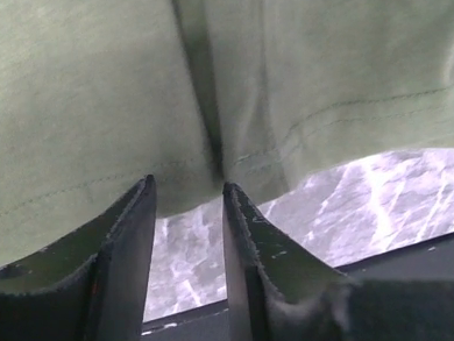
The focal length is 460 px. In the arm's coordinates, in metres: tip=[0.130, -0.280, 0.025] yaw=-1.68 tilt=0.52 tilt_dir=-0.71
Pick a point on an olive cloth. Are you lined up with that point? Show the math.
Olive cloth: at (66, 26)
Going straight down, the gripper lands at: (184, 183)
Gap right in the picture: about -0.031 m
Gap up in the picture: about 0.054 m
Picture right, in the arm's axes = (cos(yaw), sin(yaw)) = (cos(-1.68), sin(-1.68)) = (-0.109, -0.994)
Picture up, in the arm's axes = (-sin(yaw), cos(yaw)) = (0.994, -0.109)
Move = gap right * picture right + gap up * picture up = -0.031 * (-0.109, -0.994) + 0.054 * (0.994, -0.109) = (0.057, 0.025) m
New position = tip + move = (0.130, -0.280) + (0.057, 0.025) = (0.187, -0.255) m
Distance to move = sqrt(0.057^2 + 0.025^2) = 0.062 m
Lined up (within 0.02 m)? 0.062 >= 0.02, so no
